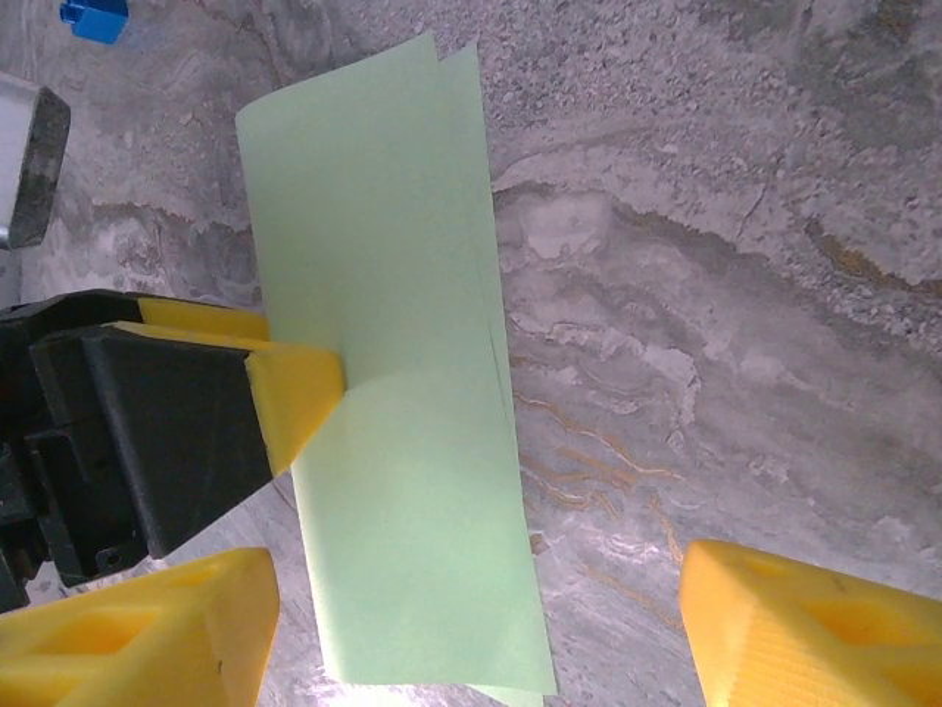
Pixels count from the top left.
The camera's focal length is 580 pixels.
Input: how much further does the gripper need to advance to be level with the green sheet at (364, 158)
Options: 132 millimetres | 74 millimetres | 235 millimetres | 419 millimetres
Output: 132 millimetres
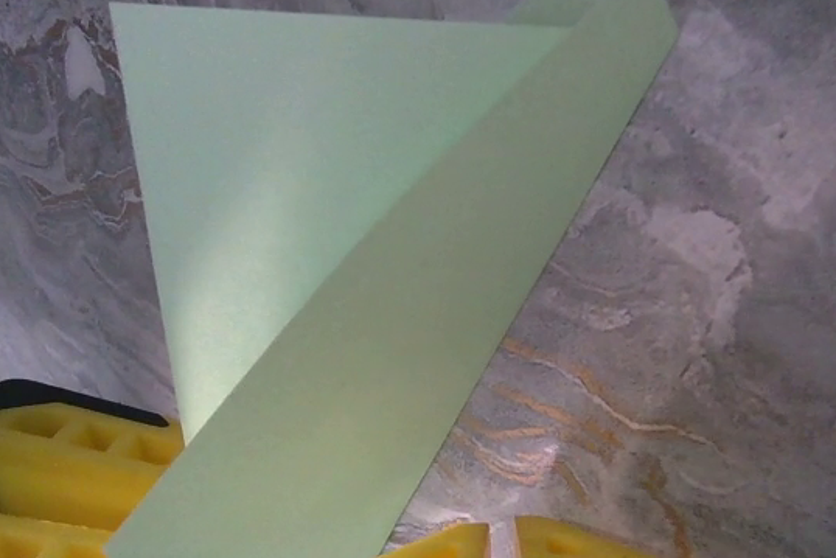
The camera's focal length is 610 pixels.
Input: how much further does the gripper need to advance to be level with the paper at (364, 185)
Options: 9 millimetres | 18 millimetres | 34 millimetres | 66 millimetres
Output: 34 millimetres
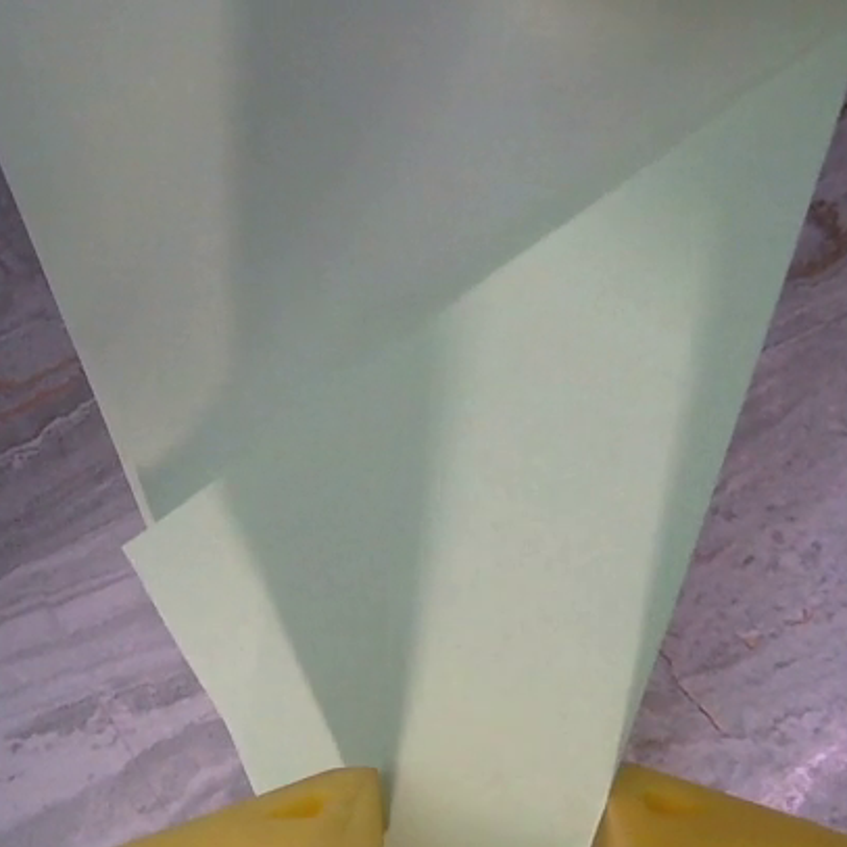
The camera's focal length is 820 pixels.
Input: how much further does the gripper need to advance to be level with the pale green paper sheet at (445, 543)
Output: 22 millimetres
